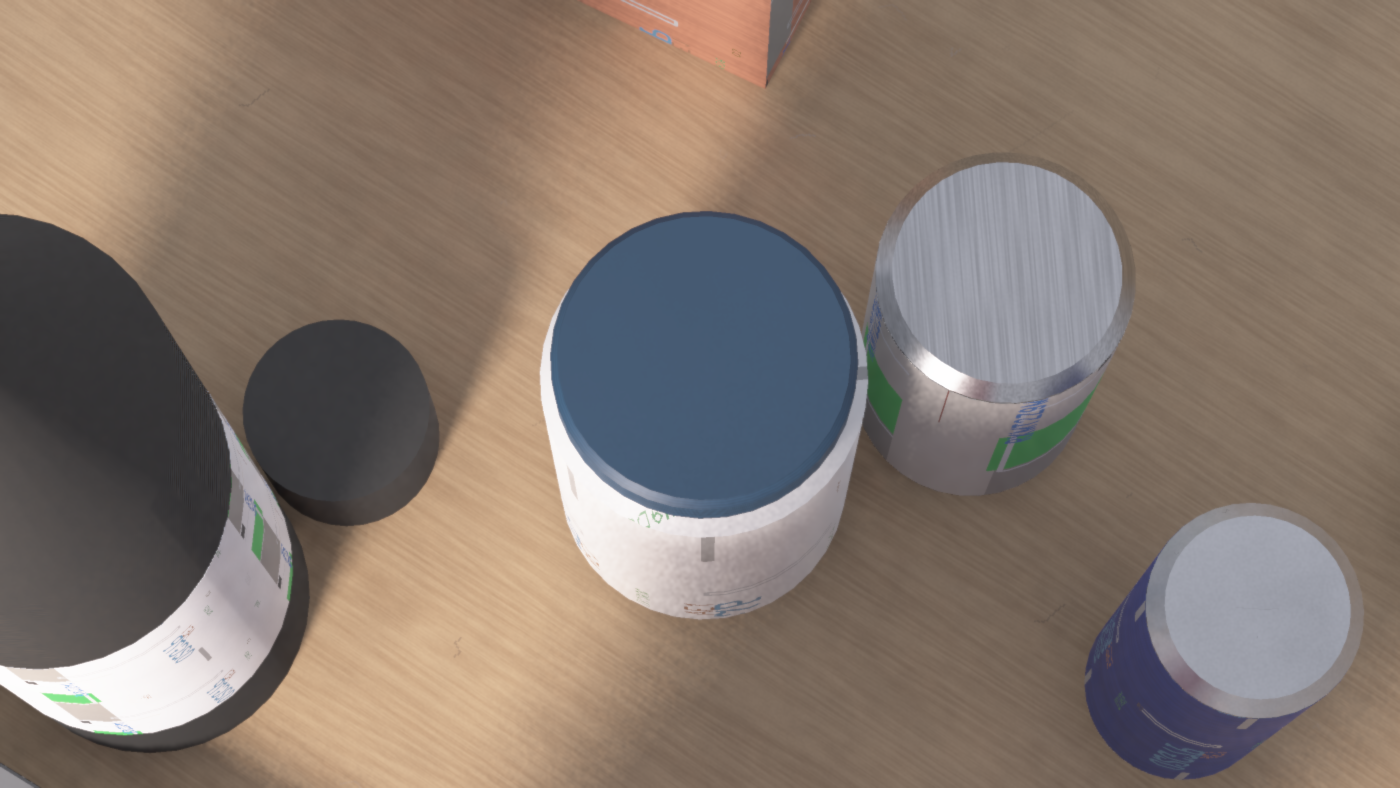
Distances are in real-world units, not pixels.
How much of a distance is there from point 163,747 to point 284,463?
0.285 feet

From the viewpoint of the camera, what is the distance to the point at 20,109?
93.5cm

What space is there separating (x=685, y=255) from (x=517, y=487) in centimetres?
15.6

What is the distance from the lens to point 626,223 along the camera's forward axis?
0.927m

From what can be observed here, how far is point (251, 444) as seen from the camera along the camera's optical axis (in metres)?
0.875

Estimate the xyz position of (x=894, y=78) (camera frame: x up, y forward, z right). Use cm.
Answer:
(9.4, 93.8, 5.8)

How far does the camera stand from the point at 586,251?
3.035ft

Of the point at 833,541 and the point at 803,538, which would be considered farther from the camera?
the point at 833,541

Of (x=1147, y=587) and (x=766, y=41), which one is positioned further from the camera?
(x=766, y=41)

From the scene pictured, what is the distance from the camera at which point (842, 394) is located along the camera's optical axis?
2.509 feet

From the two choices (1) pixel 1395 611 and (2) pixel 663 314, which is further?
(1) pixel 1395 611

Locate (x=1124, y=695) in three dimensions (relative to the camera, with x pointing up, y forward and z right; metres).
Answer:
(-0.079, 0.827, 0.111)

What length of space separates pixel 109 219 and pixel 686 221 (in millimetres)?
228

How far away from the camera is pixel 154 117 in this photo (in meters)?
0.935

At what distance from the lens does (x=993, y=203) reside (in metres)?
0.801

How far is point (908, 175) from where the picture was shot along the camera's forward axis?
0.931m

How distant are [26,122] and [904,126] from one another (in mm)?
259
